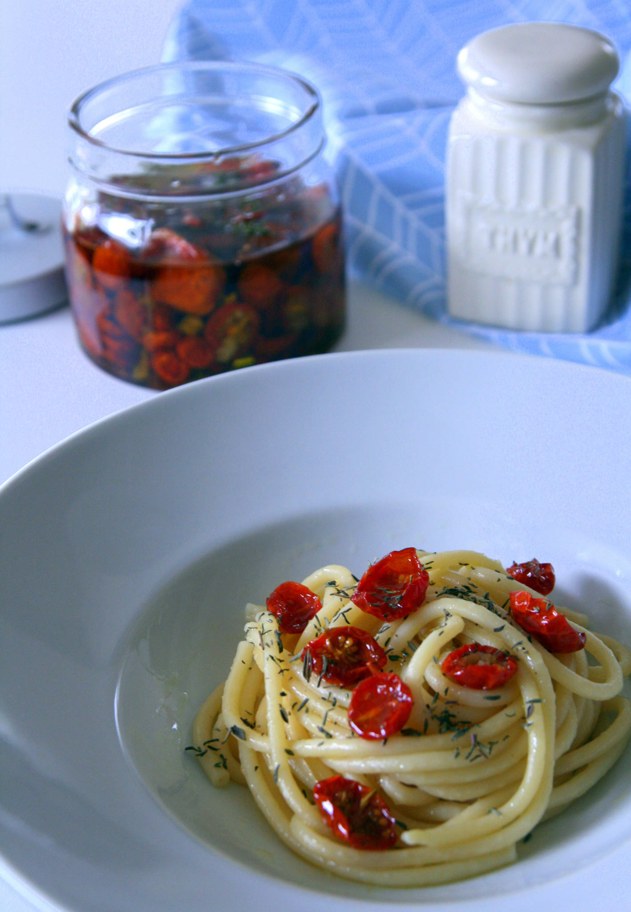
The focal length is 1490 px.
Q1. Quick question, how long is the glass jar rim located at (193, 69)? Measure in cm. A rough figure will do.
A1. 9 cm

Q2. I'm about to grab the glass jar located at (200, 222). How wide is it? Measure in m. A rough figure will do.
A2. 0.09 m

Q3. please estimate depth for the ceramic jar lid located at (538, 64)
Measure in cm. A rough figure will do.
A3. 50 cm

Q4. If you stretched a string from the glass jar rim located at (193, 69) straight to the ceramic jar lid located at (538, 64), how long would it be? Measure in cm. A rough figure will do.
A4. 14 cm

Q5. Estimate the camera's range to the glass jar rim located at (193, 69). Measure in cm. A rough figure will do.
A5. 56 cm

